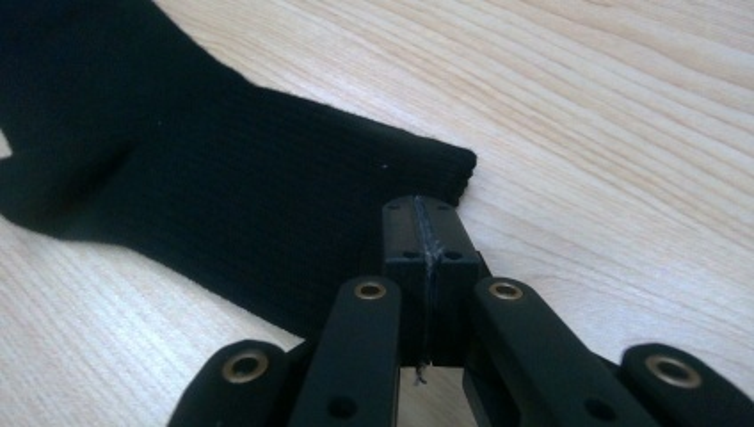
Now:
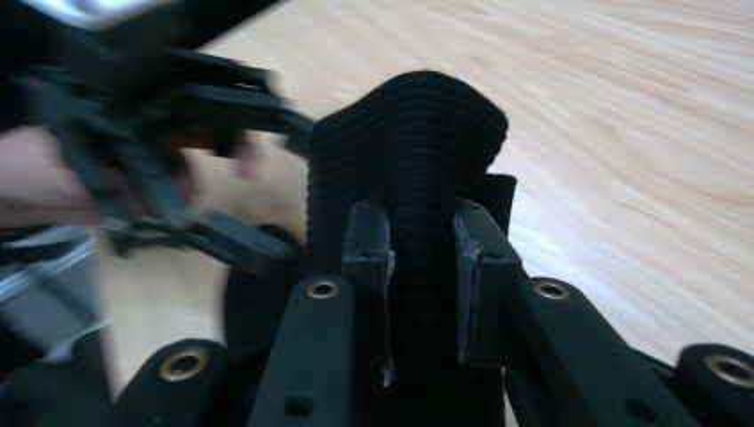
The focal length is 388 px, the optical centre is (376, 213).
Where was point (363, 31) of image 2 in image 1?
out of view
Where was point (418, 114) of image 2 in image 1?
moved
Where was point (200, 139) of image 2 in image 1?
moved
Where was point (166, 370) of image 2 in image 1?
on the gripper
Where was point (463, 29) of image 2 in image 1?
out of view
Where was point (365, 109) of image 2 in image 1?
moved
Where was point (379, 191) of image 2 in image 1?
moved
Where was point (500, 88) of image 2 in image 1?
out of view
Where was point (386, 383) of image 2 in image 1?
moved
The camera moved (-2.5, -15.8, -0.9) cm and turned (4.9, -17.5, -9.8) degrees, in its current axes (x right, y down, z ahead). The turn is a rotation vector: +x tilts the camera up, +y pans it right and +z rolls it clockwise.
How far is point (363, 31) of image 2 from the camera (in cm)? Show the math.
Same point in image 1: out of view, so can't triangulate
Estimated depth: about 39.7 cm
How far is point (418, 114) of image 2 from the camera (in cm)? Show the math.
Same point in image 1: it moved, so can't triangulate
Estimated depth: about 9.3 cm
